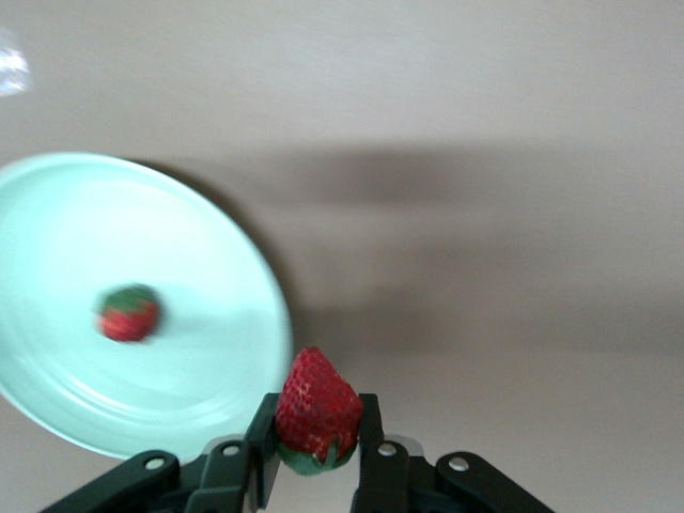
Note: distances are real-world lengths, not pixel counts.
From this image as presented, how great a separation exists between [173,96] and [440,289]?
0.180 meters

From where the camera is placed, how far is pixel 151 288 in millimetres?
253

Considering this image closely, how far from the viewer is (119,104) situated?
0.725 ft

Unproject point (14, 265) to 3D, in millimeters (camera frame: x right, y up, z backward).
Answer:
(-202, -3, -250)

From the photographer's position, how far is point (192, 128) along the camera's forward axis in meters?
0.222

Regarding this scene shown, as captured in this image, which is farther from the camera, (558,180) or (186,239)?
(186,239)

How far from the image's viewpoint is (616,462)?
27.1cm

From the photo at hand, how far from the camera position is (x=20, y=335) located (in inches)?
10.31

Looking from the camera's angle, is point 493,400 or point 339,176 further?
point 493,400

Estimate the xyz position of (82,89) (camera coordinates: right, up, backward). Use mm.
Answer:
(-141, 92, -220)

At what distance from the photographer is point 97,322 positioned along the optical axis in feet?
0.765

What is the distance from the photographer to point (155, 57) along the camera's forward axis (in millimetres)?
212

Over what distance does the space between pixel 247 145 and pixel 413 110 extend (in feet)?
0.293

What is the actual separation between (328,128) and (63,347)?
0.224 m

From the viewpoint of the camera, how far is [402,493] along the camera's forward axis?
9.2 cm

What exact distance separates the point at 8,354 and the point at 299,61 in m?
0.254
